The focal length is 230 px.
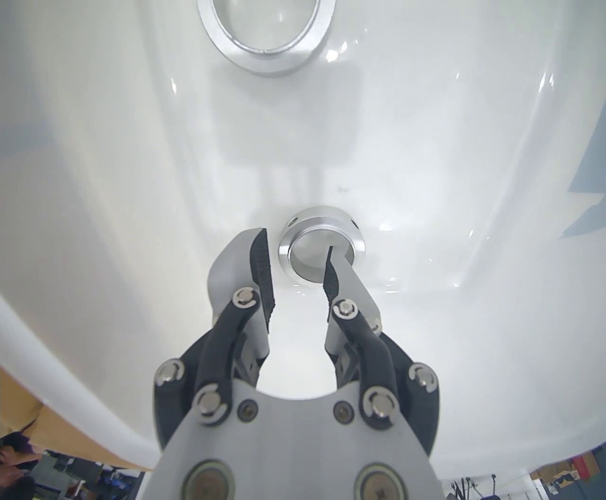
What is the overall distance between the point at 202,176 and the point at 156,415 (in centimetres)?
10.6

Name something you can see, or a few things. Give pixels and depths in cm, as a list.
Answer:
- small silver metal collar [321,220]: 12.1 cm

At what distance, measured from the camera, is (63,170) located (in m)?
0.116

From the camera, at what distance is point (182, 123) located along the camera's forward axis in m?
0.107

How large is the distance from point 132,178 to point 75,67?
0.180 ft

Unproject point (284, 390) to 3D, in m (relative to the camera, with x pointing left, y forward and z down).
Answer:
(0.012, 0.245, 0.151)

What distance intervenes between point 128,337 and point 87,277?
0.185 ft

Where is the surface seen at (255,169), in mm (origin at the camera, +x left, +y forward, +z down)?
(21, 118, -43)

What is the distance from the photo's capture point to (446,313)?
0.170 meters

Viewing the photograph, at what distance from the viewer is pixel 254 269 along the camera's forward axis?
0.100 metres

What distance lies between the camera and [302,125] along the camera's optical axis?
0.105 metres

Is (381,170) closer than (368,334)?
No

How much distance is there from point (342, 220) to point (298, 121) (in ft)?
0.173

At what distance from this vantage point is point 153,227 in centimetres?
13.8

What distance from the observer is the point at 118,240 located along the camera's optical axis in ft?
0.468

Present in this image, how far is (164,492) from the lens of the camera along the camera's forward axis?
0.141 ft

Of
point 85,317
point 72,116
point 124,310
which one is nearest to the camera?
point 72,116

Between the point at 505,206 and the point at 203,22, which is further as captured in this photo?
the point at 505,206
